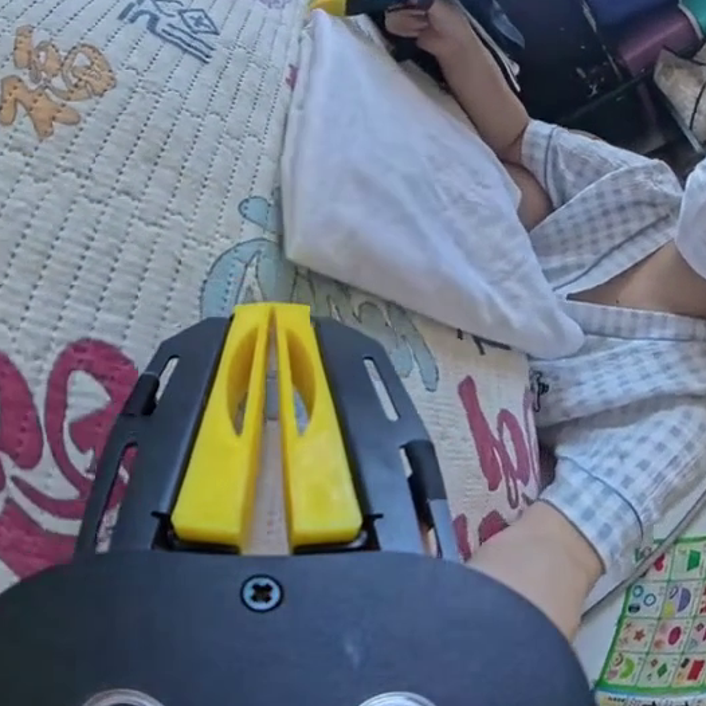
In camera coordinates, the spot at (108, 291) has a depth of 14.3 cm.
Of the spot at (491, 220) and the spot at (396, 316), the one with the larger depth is the spot at (491, 220).
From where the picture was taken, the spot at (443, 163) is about 33.0 cm away.
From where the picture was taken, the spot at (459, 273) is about 29.8 cm away.
